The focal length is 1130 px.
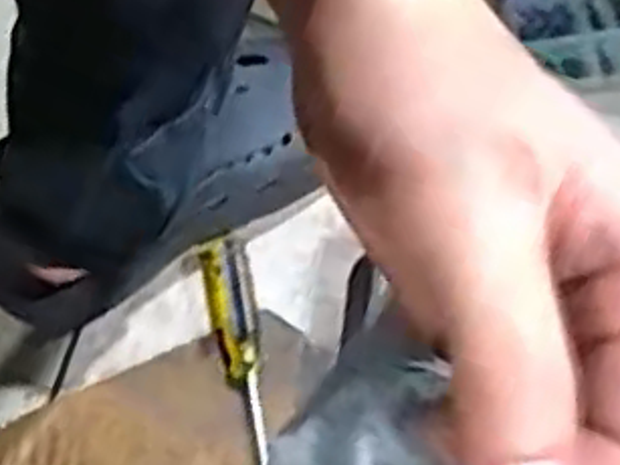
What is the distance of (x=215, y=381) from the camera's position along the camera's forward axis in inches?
28.65

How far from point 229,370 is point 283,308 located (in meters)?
0.056

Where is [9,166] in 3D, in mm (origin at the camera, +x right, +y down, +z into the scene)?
(-159, -35, 595)

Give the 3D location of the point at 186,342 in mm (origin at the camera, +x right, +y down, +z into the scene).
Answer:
(-80, 71, 734)

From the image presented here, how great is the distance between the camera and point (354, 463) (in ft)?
0.671

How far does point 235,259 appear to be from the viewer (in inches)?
28.96

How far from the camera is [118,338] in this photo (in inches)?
28.52

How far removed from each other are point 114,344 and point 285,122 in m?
0.179

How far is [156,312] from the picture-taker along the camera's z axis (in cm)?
73.2

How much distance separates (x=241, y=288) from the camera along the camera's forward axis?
2.423ft

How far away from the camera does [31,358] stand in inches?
29.23

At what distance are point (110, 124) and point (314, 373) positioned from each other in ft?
0.950

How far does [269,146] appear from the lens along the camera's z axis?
693 mm

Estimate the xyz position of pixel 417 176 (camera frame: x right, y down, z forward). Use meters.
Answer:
(0.018, -0.009, 0.188)

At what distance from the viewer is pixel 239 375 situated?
71.9 cm

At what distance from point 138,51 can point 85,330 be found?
246 mm
